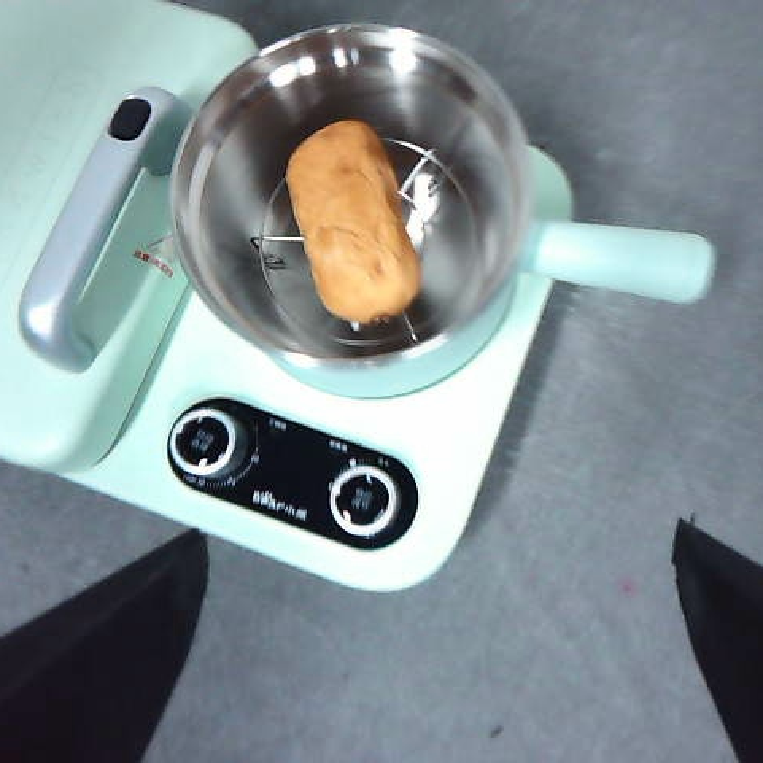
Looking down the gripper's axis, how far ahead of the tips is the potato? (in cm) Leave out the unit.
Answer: 21.4
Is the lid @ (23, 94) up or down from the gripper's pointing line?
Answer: up
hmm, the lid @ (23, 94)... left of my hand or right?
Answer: left
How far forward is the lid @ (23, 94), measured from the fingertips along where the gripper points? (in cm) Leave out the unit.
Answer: 30.2
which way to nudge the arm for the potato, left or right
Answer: left
